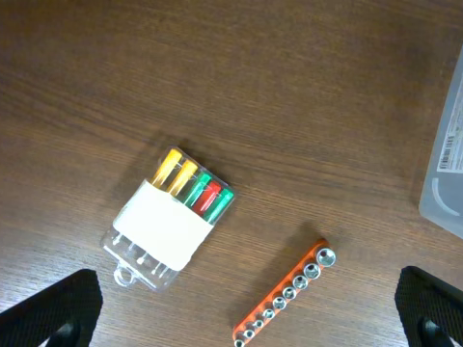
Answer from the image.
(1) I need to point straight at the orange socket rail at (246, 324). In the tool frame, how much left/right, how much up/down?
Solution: Left: 0.4 cm, down: 16.8 cm.
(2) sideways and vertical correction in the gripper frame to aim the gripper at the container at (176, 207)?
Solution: Left: 6.1 cm, down: 6.6 cm.
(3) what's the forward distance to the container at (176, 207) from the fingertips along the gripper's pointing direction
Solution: 14.8 cm.
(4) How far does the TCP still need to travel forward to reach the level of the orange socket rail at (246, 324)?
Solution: 11.8 cm.
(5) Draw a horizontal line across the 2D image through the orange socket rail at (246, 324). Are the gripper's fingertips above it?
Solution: Yes.
